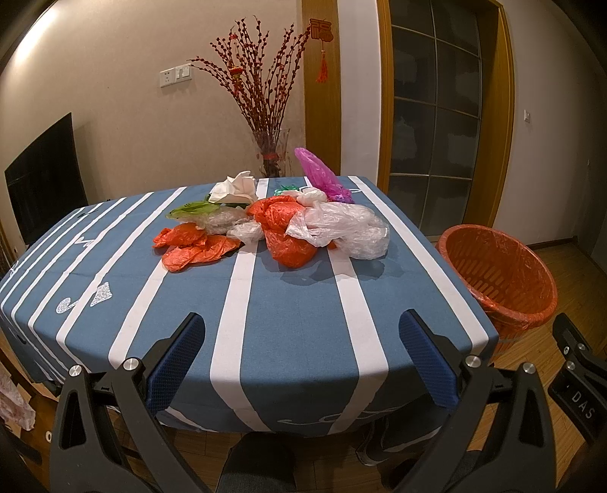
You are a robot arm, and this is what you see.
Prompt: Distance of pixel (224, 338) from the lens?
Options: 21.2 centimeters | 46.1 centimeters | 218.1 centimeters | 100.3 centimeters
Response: 21.2 centimeters

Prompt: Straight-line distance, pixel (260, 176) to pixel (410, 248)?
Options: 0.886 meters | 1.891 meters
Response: 0.886 meters

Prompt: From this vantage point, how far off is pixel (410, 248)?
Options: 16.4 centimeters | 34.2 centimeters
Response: 34.2 centimeters

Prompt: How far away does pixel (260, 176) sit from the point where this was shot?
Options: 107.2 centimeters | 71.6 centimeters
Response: 107.2 centimeters

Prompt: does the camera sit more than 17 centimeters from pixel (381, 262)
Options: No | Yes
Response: Yes

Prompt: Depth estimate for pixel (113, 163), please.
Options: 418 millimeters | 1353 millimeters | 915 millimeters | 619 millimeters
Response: 915 millimeters

